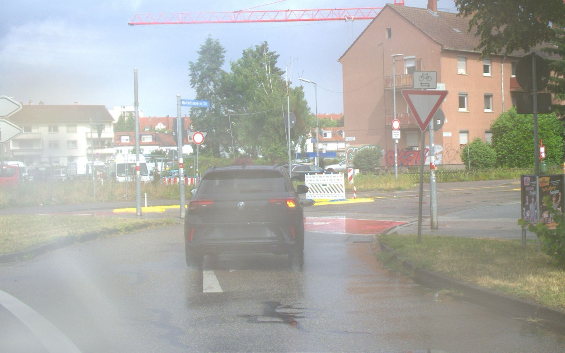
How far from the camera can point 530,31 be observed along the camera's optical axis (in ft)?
49.7

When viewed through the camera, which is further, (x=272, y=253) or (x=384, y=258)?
(x=384, y=258)

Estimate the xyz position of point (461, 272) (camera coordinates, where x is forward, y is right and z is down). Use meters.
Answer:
(12.81, 2.30, 1.26)

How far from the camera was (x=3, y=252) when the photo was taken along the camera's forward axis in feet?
55.1

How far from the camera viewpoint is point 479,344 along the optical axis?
8504mm

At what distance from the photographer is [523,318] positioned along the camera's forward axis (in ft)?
33.7

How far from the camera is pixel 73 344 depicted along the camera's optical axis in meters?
8.64

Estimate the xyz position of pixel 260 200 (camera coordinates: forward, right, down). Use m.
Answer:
(14.28, -0.28, 0.39)

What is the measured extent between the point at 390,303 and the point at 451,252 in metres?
4.88

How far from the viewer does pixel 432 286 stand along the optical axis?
1340 centimetres

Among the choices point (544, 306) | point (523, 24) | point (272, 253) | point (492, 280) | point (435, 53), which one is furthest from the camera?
point (435, 53)

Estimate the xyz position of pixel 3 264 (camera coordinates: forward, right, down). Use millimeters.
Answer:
(16480, -4526, 1478)

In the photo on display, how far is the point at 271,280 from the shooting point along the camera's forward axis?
46.7 feet

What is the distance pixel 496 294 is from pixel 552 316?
1.44m

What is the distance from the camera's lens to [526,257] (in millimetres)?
15192

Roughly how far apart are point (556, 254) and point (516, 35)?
12.8ft

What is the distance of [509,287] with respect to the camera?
36.9 feet

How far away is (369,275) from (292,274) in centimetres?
108

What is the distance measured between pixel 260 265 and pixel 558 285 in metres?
4.36

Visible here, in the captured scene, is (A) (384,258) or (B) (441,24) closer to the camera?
(A) (384,258)

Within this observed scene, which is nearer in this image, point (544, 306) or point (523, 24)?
point (544, 306)

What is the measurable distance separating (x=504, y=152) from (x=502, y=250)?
5505 centimetres

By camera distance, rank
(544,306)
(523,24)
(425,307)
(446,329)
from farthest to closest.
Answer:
(523,24), (425,307), (544,306), (446,329)
